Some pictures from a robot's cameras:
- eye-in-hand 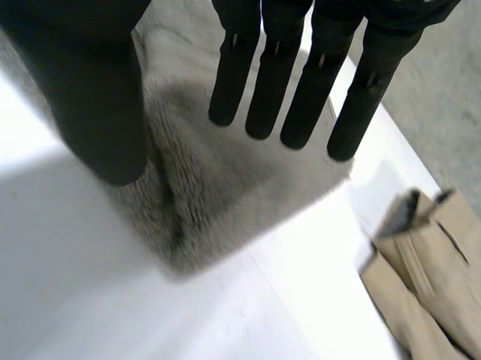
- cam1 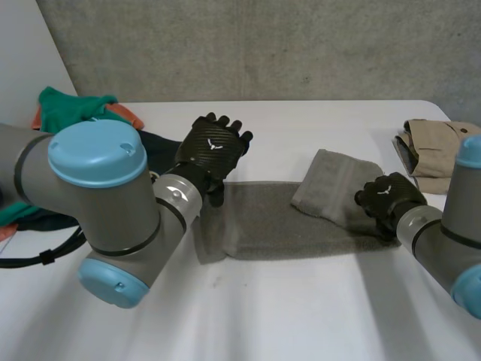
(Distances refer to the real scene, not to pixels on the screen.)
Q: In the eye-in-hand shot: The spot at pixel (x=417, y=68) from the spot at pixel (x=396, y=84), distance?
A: 4.5 centimeters
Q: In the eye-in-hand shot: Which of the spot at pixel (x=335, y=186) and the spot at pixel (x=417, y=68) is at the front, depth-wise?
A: The spot at pixel (x=335, y=186)
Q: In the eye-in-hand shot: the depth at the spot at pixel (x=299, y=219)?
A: 26.7 centimeters
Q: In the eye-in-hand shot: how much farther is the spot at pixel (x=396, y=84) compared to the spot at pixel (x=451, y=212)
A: 25.2 centimeters
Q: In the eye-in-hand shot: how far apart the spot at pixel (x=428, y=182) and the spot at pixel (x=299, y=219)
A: 42.4 centimeters
